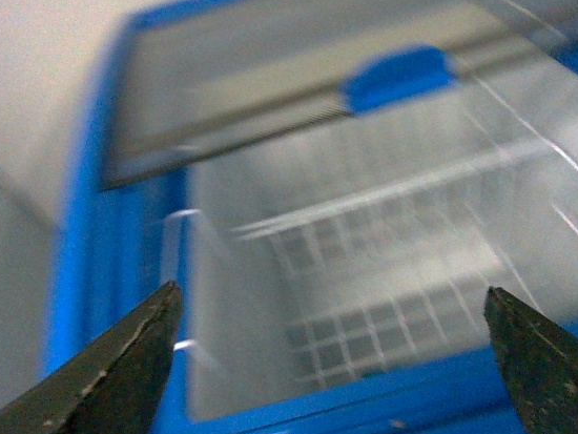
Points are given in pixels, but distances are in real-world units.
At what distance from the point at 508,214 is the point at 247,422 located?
1.381 feet

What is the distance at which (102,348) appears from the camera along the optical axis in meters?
0.074

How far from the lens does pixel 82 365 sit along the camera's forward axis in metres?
0.070

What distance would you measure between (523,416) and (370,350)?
0.437 meters

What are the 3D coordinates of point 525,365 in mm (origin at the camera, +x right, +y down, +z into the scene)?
(46, 29, 80)

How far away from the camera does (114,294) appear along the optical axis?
0.918ft

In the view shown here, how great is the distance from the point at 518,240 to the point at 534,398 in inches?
19.22

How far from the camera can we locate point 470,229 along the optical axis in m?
0.572

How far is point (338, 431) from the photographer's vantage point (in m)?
0.217

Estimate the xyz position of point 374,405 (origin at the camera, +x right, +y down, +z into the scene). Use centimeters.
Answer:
(4.5, 9.9, 22.0)

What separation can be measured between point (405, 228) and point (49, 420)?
0.567 meters

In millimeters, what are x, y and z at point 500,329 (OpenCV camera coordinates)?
(45, 24, 88)

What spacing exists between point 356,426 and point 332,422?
13 mm

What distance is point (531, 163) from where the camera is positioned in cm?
45.6

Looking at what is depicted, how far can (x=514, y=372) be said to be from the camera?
8.3cm

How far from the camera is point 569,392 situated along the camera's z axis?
7.1 cm

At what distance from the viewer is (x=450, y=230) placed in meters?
0.580
